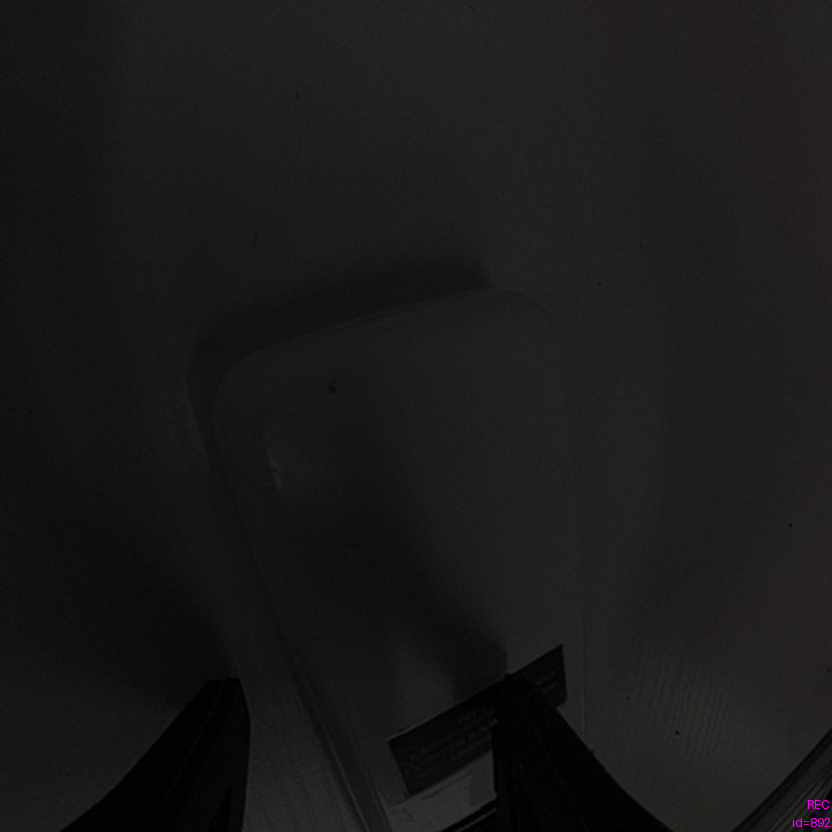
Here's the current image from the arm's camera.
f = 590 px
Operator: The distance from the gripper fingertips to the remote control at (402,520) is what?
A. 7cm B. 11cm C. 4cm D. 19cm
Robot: C.
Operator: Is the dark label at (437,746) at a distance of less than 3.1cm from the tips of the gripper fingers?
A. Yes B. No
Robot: A.
